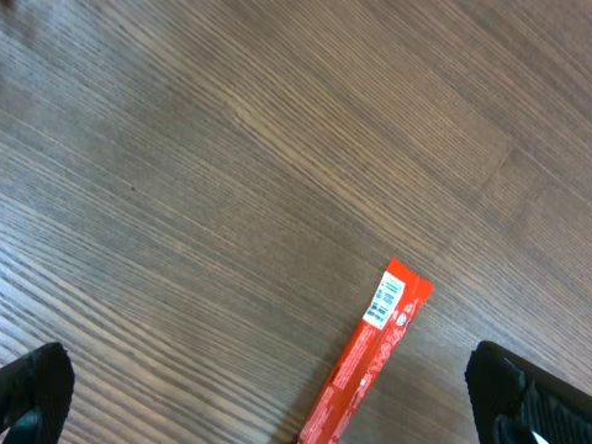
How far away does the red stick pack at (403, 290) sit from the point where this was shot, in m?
0.253
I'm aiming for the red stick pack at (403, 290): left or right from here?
right
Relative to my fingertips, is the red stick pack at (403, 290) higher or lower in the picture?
higher
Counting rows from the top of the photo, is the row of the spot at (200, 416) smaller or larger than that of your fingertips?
larger
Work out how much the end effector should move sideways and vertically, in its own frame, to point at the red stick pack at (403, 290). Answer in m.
right: 0.083, down: 0.077
